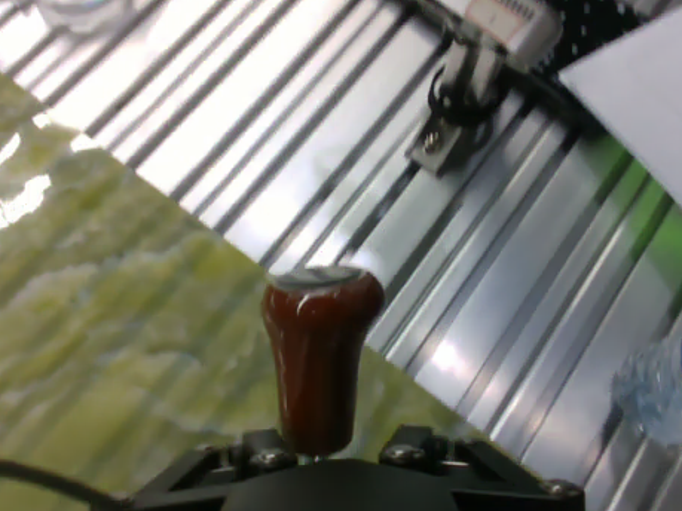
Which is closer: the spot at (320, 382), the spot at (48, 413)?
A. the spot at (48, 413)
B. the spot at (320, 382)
B
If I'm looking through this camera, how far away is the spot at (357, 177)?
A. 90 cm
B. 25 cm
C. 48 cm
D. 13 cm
C
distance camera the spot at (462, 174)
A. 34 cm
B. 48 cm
B
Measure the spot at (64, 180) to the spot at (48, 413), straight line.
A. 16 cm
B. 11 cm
A
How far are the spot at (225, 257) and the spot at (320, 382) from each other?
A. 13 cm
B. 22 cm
B
